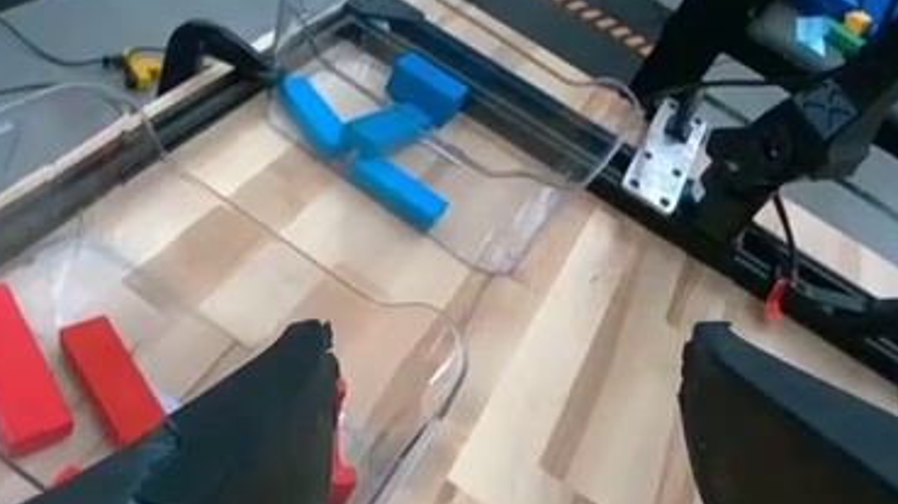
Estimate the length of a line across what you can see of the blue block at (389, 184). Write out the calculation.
Actual size ≈ 7.6 cm
Edge pixels: (354, 159), (437, 218)
Size in pixels = sqrt((437 - 354)^2 + (218 - 159)^2) = 102 px
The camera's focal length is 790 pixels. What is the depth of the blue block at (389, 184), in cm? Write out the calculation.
Depth = focal length * actual size / size in pixels = 790 * 7.6 / 102 = 58.9 cm
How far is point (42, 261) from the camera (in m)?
0.45
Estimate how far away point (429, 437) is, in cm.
46.0
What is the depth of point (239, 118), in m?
0.59
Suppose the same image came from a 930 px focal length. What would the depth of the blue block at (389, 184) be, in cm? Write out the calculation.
Depth = focal length * actual size / size in pixels = 930 * 7.6 / 102 = 69.3 cm
